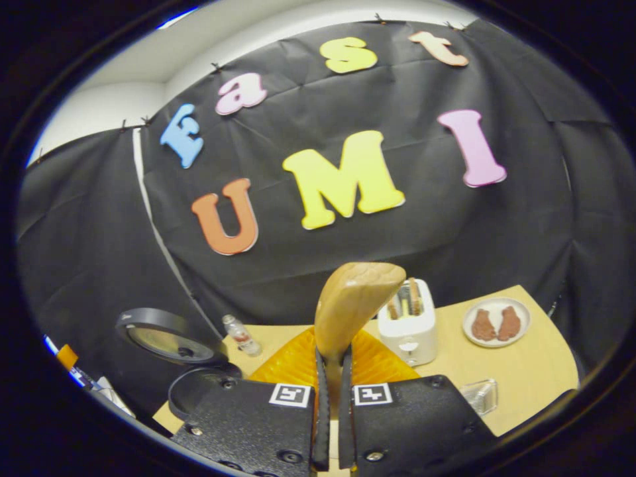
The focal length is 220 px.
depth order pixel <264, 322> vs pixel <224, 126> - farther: Pixel <264, 322>.
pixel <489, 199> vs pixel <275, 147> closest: Pixel <489, 199>.
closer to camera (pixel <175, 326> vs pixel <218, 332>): Pixel <175, 326>.
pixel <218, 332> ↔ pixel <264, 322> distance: 35.2 centimetres.
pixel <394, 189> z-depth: 63.8 centimetres.
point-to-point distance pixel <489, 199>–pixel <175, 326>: 92.9 centimetres.
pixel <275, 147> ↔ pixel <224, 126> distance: 28.6 centimetres.
